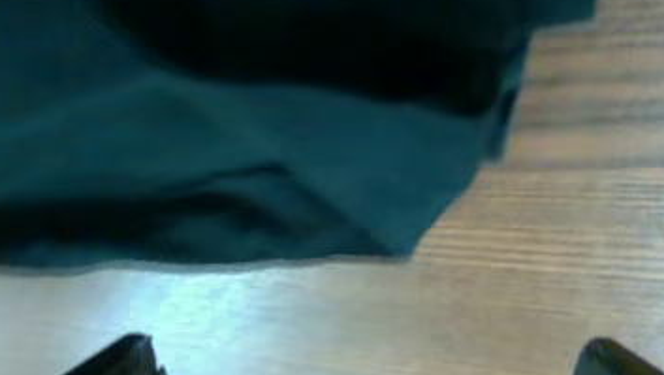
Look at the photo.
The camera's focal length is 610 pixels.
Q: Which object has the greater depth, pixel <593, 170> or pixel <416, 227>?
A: Pixel <416, 227>
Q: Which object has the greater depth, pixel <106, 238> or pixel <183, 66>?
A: Pixel <106, 238>
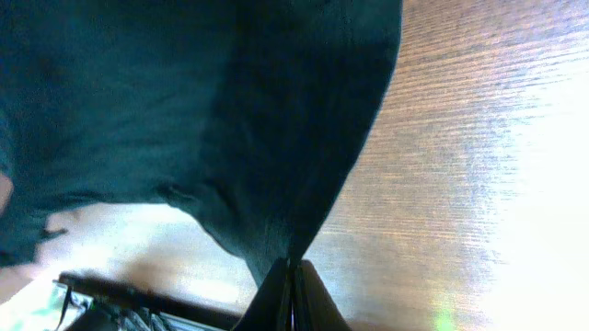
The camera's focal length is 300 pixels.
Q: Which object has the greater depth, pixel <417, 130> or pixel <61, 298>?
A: Pixel <61, 298>
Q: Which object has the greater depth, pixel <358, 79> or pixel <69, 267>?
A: Pixel <69, 267>
